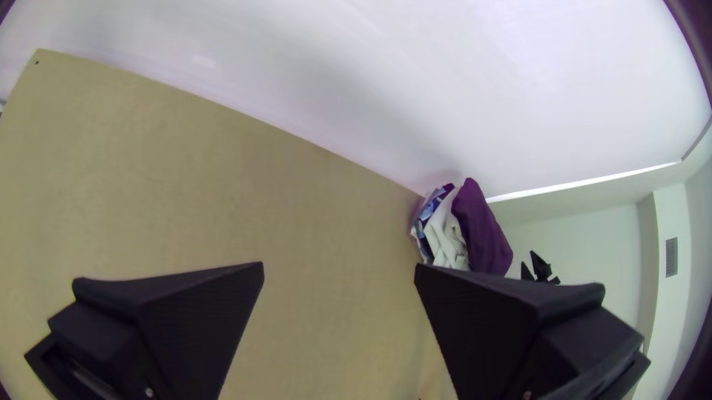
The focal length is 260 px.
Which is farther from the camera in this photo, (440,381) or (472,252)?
(440,381)

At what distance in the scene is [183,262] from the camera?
28.2 centimetres

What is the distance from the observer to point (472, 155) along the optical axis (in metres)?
0.602

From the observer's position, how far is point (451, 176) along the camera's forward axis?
0.731 m

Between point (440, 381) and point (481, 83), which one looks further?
point (440, 381)

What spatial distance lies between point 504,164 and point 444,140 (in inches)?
10.41

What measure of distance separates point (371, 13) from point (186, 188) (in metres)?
0.334

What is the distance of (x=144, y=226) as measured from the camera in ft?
0.828

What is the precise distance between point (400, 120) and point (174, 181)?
0.417 meters

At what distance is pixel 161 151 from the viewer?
0.279m

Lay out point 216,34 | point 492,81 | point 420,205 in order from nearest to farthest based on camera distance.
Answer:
point 216,34 < point 492,81 < point 420,205

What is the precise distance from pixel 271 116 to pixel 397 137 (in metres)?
0.276

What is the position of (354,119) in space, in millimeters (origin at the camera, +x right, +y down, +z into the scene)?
(32, -170, 489)

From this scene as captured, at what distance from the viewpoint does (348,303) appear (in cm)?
46.8

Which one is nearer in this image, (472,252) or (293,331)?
(293,331)

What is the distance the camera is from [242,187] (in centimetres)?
36.2

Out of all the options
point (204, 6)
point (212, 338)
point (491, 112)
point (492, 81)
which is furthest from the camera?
point (491, 112)

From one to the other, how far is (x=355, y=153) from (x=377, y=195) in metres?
0.110

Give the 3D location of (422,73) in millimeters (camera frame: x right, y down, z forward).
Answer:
(135, -211, 357)

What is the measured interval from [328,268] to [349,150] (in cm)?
26.6

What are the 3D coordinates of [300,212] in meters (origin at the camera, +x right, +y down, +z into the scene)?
(-0.064, 0.013, 0.427)

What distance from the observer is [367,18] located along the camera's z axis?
265 millimetres

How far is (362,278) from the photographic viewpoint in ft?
1.659
